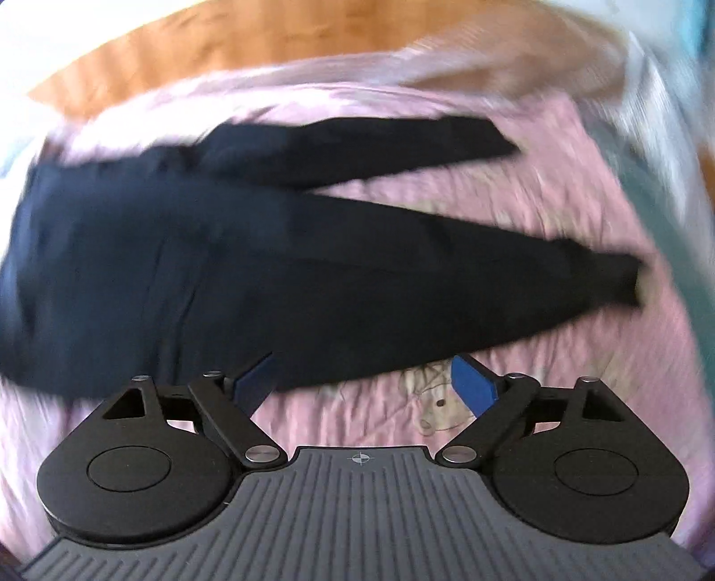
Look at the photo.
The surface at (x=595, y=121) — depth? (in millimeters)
480 mm
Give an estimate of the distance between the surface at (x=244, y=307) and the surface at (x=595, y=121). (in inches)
26.6 in
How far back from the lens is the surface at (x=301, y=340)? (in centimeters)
26.9 cm
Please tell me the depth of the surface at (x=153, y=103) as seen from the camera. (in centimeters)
50.0 cm
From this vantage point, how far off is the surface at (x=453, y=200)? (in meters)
0.376 m
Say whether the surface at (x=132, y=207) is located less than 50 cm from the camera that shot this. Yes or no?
Yes
